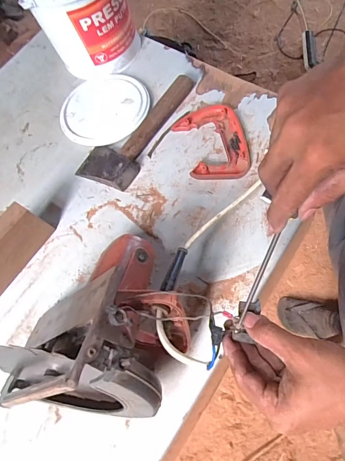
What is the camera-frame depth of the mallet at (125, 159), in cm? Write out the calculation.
Opposite edges: (180, 75), (101, 183)
True span across the line of sight: about 25.4 cm
Span in the image = sqrt((180 - 101)^2 + (183 - 75)^2) = 134 px
Focal length: about 350 px
Depth = focal length * true span / span in the image = 350 * 25.4 / 134 = 66.3 cm
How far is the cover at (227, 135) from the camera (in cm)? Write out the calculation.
Opposite edges: (202, 107), (233, 179)
True span across the line of sight: about 14.7 cm
Span in the image = sqrt((233 - 202)^2 + (179 - 107)^2) = 78 px
Depth = focal length * true span / span in the image = 350 * 14.7 / 78 = 66.0 cm
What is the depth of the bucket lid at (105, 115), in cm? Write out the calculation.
Opposite edges: (60, 111), (149, 111)
True span across the line of sight: about 17.6 cm
Span in the image = 149 - 60 = 89 px
Depth = focal length * true span / span in the image = 350 * 17.6 / 89 = 69.2 cm
